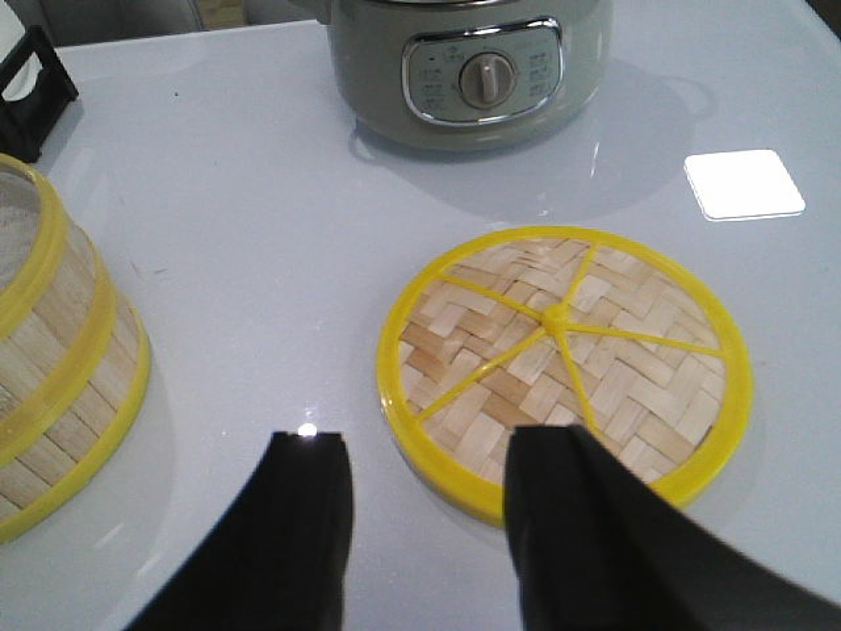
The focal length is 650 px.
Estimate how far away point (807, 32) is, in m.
0.635
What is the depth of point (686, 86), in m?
0.596
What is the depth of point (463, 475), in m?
0.350
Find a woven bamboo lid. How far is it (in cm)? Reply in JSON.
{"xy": [544, 325], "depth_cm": 38.4}
